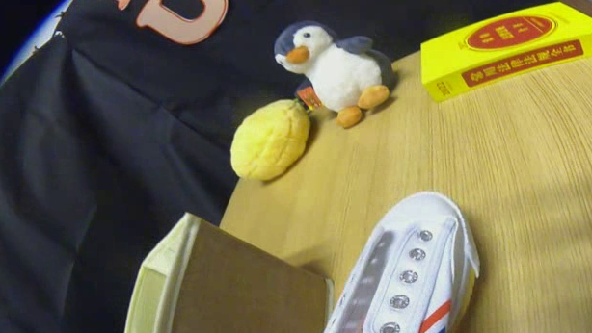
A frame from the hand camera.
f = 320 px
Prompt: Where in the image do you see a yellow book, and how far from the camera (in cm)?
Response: (x=515, y=48), 30 centimetres

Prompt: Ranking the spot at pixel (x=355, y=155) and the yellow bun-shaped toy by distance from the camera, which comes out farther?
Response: the yellow bun-shaped toy

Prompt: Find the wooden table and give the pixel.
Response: (x=559, y=169)

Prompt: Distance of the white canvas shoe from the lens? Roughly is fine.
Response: ~14 centimetres

